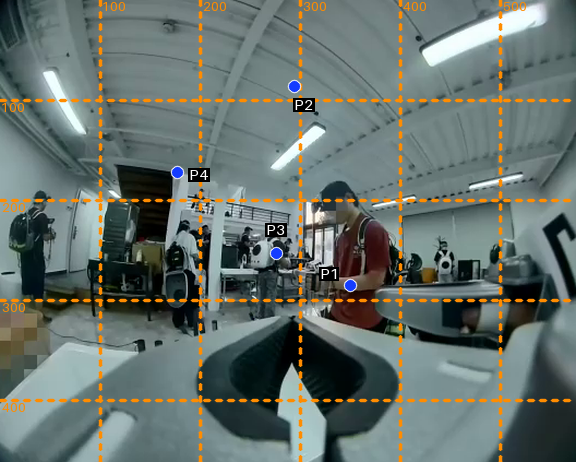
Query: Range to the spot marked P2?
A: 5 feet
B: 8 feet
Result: A
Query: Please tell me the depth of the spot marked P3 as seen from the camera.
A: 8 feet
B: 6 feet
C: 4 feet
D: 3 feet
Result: A
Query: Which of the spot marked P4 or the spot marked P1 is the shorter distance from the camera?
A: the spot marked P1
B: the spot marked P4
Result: A
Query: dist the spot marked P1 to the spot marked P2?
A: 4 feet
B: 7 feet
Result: B
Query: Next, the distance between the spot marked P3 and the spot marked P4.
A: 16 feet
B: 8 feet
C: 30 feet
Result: B
